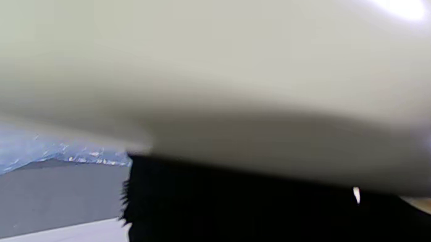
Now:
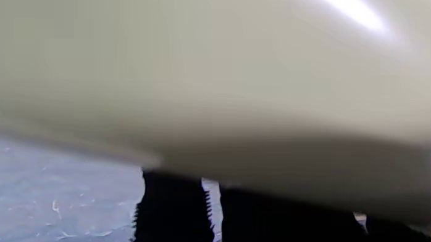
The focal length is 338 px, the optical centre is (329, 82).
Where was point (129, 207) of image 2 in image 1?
hidden
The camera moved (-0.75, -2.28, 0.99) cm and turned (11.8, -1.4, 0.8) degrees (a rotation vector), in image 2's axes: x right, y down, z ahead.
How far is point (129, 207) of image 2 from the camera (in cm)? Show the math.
In image 1: hidden, so can't triangulate
Depth by eye ≈ 27.4 cm
